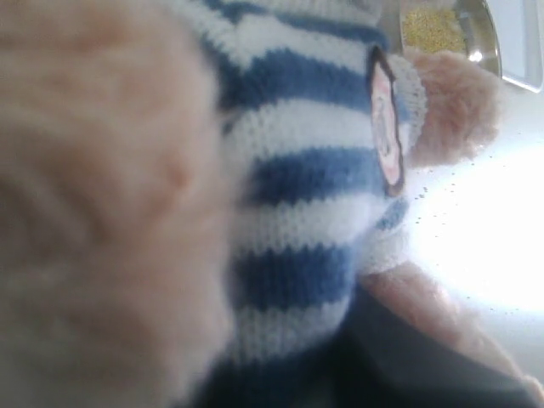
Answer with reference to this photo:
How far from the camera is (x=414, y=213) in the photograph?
1.200 ft

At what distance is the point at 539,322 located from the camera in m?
0.498

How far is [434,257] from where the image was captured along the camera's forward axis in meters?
0.381

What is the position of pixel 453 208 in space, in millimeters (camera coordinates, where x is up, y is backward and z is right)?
(-23, -406, 176)

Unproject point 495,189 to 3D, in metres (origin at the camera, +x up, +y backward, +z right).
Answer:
(-0.004, -0.465, 0.248)

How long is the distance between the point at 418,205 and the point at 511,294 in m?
0.192

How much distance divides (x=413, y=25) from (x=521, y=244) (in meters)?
0.323

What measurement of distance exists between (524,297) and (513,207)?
10.2 centimetres

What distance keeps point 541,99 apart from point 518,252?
9.24 inches

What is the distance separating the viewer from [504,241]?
1.525 feet

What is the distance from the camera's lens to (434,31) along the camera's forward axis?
0.317m

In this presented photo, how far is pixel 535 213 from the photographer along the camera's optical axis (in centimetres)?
52.4

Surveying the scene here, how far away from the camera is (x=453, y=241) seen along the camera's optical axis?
40.1 centimetres

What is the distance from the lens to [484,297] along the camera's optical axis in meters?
0.430

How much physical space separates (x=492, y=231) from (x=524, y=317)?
11.6 centimetres

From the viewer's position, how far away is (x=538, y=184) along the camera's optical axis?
1.771 ft

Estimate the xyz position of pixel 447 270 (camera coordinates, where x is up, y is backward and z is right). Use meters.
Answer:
(-0.080, -0.392, 0.165)
